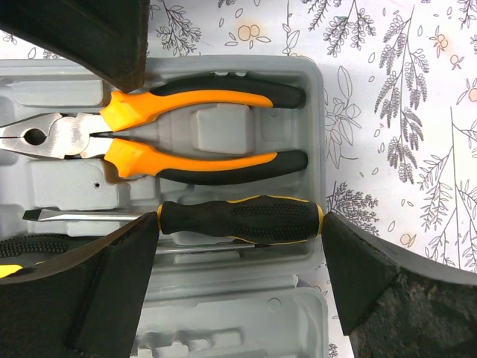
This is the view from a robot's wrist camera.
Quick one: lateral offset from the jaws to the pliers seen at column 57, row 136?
3.7 inches to the left
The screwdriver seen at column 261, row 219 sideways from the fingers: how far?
0.4 inches to the right
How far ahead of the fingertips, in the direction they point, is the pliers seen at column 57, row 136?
1.3 inches
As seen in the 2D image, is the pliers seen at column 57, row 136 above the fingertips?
yes
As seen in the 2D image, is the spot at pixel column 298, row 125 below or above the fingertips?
above
